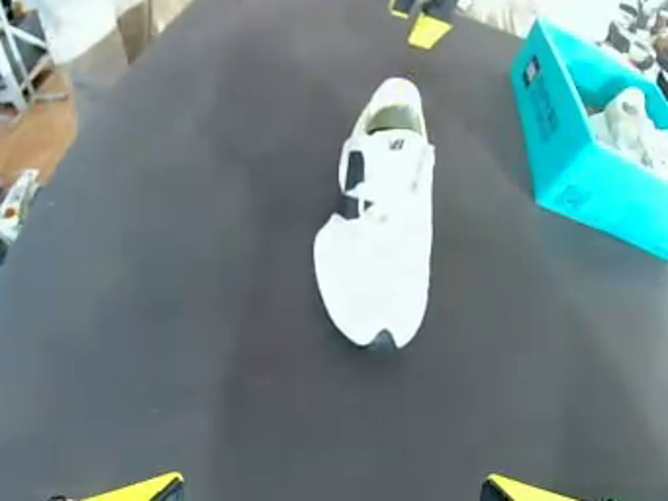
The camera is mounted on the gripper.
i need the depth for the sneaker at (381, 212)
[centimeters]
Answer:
37.2 cm
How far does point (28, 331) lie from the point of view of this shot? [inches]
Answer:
13.5 in
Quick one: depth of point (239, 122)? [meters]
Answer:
0.526 m
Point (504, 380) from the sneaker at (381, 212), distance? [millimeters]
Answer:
214 mm
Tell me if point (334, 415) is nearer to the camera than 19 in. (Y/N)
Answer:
Y
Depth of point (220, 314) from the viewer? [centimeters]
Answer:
38.4 cm
